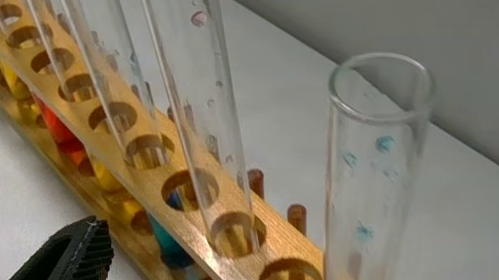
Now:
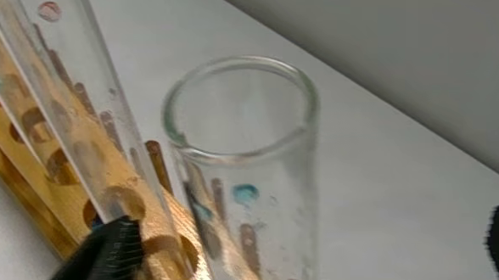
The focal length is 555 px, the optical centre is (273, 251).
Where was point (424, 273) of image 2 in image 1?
[445, 259]
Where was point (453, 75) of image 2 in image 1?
[469, 83]
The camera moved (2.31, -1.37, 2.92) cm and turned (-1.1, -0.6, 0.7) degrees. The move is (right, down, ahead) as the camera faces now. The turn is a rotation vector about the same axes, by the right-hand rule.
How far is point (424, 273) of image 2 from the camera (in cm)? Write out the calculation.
Same point in image 1: (445, 259)
Lens distortion: small
Without the rotation = (445, 259) rotated by (1.1, 0.6, -0.7) degrees = (451, 246)
Disparity in x = 451 - 424 = 27 px
Pixels from centre = 451 - 273 = 178 px
Depth = (focal length * move right - pixels from centre * move ahead) / disparity = (555 * 2.31 - 178 * 2.92) / 27 = (1282.05 - 519.76) / 27 = 762.29 / 27 = 28.2 cm
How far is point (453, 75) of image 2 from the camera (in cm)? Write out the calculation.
Same point in image 1: (469, 83)
Lens distortion: small
Without the rotation = (469, 83) rotated by (1.1, 0.6, -0.7) degrees = (475, 68)
Disparity in x = 475 - 453 = 22 px
Pixels from centre = 475 - 273 = 202 px
Depth = (focal length * move right - pixels from centre * move ahead) / disparity = (555 * 2.31 - 202 * 2.92) / 22 = (1282.05 - 589.84) / 22 = 692.21 / 22 = 31.5 cm
